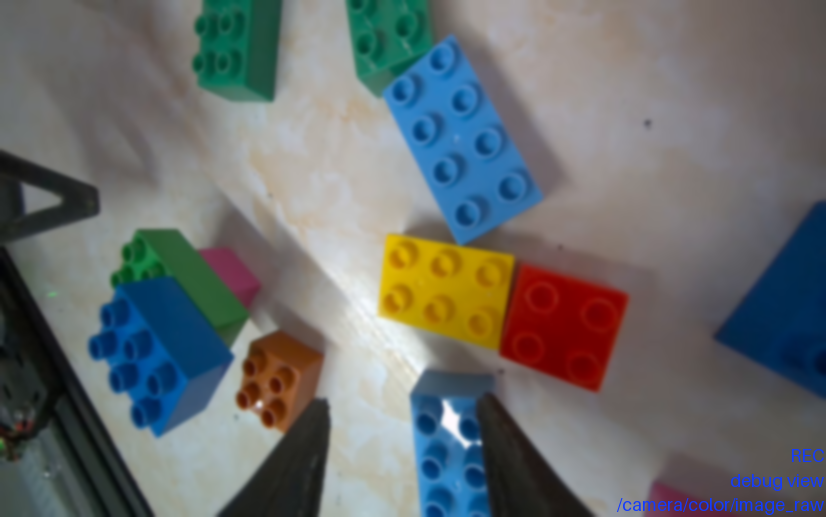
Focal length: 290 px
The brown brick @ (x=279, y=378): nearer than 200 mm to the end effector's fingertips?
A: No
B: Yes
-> B
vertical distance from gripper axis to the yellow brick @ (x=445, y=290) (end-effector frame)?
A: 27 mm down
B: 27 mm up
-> B
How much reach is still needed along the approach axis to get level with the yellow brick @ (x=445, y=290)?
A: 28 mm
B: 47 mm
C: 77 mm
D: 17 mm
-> A
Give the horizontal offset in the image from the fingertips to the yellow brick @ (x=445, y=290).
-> 14 mm right
